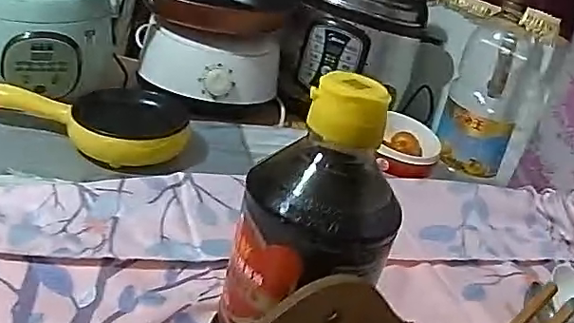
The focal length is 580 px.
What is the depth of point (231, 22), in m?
0.80
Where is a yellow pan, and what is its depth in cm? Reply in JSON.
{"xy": [121, 129], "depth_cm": 67.7}
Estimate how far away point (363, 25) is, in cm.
85.3
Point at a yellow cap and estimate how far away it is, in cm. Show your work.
Location: (348, 107)
Edge pixels: (311, 100), (385, 118)
Size in pixels = √((385 - 311)² + (118 - 100)²) = 76 px
Actual size ≈ 3.3 cm
Distance = focal length × actual size / size in pixels = 580 × 3.3 / 76 = 25.2 cm
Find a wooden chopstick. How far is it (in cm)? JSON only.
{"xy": [527, 313], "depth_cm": 24.3}
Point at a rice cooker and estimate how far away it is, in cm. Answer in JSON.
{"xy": [43, 34], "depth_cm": 75.4}
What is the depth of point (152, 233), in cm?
56.2
